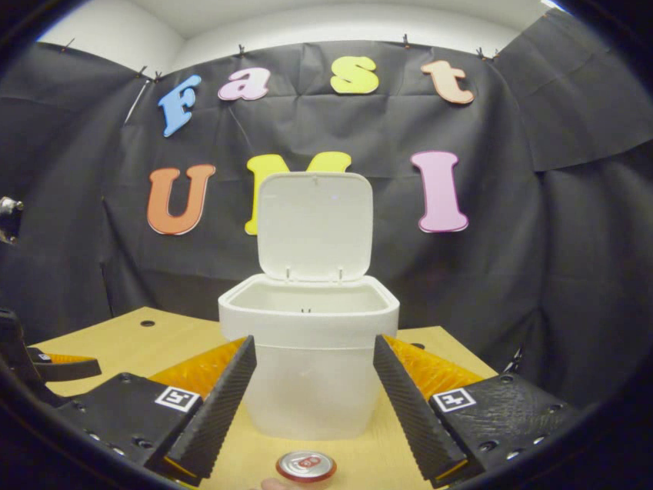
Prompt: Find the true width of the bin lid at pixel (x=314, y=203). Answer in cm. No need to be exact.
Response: 19 cm

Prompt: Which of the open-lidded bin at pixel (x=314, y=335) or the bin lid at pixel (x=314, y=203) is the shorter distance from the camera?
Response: the open-lidded bin

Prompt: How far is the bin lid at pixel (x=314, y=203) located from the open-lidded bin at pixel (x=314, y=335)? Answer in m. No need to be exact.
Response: 0.24 m

